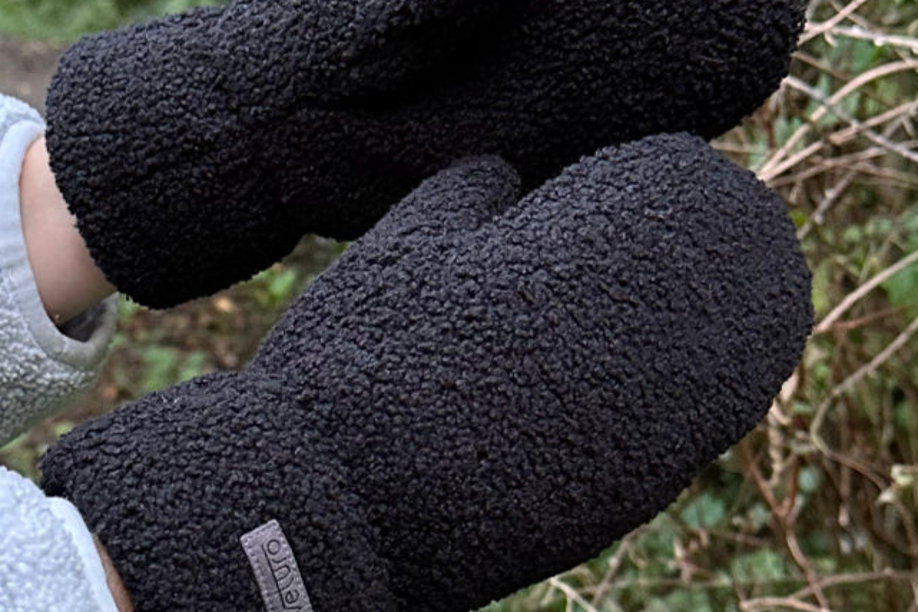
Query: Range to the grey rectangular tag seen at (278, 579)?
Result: Maybe 629 millimetres.
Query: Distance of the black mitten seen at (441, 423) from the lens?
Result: That's 632 millimetres.
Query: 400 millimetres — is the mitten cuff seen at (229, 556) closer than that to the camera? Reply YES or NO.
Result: NO
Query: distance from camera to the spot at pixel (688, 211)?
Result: Maybe 650 millimetres.
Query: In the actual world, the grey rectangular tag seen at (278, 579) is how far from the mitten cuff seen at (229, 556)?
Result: 18 millimetres or so.
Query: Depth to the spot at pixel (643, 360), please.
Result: Looks like 634 millimetres.
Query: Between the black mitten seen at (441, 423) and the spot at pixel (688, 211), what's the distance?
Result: Roughly 112 millimetres in a straight line.
